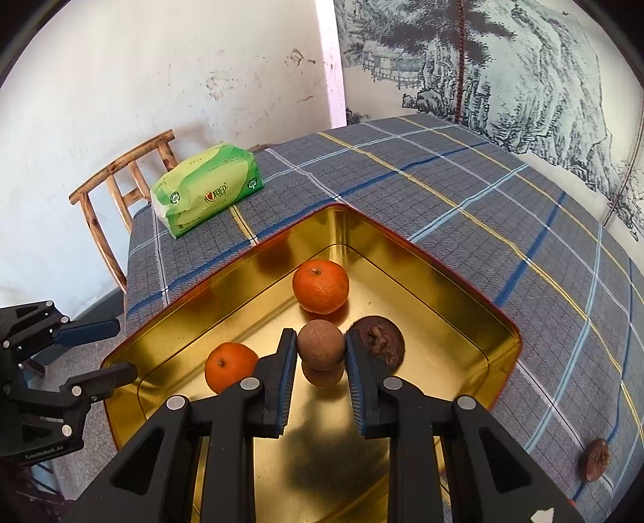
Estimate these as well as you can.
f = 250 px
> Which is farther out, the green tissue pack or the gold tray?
The farther one is the green tissue pack.
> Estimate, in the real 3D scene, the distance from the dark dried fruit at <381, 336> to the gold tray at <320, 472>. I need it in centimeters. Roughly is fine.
About 10 cm, straight-line.
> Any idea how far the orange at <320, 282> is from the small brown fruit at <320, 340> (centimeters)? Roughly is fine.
About 6 cm.
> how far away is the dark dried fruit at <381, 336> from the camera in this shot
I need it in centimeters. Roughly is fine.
I'd say 14 cm.
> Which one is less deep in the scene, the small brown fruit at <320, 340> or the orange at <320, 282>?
Closer: the small brown fruit
